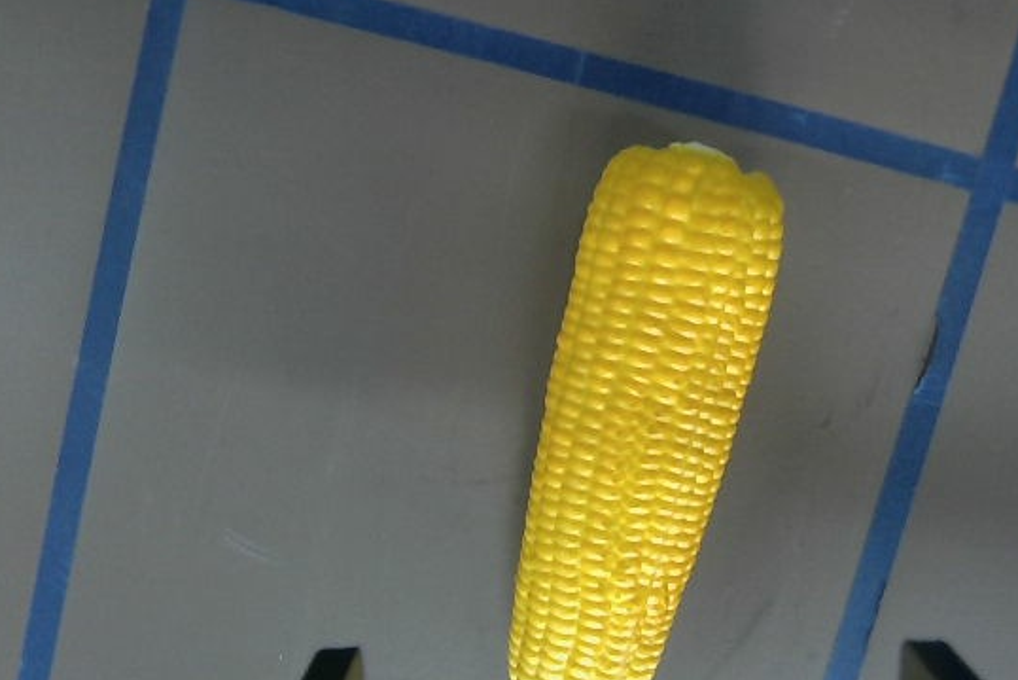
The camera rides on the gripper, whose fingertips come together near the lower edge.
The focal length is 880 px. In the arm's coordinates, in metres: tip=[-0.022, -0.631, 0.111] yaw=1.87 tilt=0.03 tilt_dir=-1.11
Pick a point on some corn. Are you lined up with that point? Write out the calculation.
Corn: at (666, 317)
Where the gripper would land: (613, 559)
Offset right in the image: about 0.013 m
Offset up in the image: about 0.059 m
Image right, in the arm's axes = (cos(yaw), sin(yaw)) = (cos(1.87), sin(1.87)) = (-0.295, 0.956)
Image up, in the arm's axes = (-sin(yaw), cos(yaw)) = (-0.956, -0.295)
Move = offset right * image right + offset up * image up = 0.013 * (-0.295, 0.956) + 0.059 * (-0.956, -0.295) = (-0.060, -0.005) m
Target = tip + move = (-0.022, -0.631) + (-0.060, -0.005) = (-0.082, -0.636) m
Distance to move = sqrt((-0.060)^2 + (-0.005)^2) = 0.060 m
Lined up (within 0.02 m)? 0.060 >= 0.02, so no
